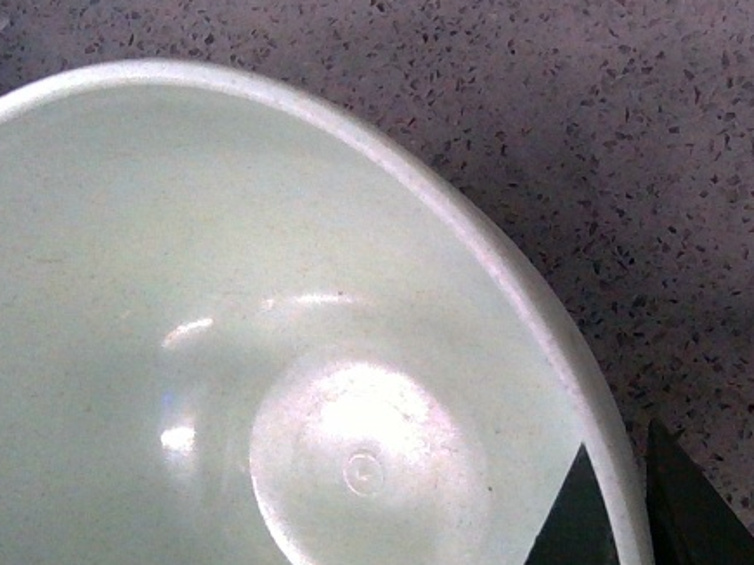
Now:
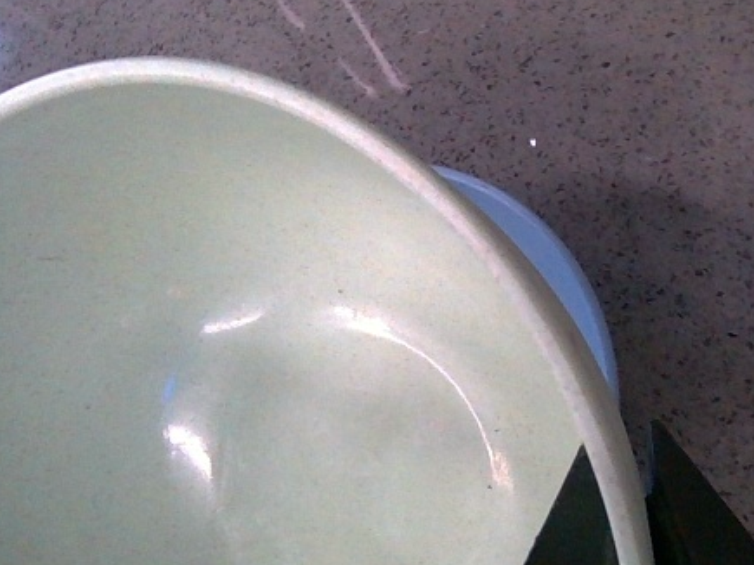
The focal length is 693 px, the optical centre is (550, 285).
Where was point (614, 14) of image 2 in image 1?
out of view
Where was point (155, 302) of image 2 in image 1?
moved
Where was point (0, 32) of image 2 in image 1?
out of view
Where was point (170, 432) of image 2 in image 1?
moved
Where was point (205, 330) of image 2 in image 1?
moved
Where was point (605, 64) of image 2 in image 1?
out of view
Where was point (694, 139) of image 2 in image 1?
out of view
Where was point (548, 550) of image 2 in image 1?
on the gripper
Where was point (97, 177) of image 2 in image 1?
moved
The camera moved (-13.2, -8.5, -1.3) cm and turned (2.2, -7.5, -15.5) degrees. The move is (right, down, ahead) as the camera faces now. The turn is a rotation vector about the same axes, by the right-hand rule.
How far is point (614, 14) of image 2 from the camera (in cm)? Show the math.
Match in image 1: out of view, so can't triangulate
Depth ≈ 25.6 cm
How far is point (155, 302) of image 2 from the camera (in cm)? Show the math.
Match in image 1: it moved, so can't triangulate
Depth ≈ 13.7 cm
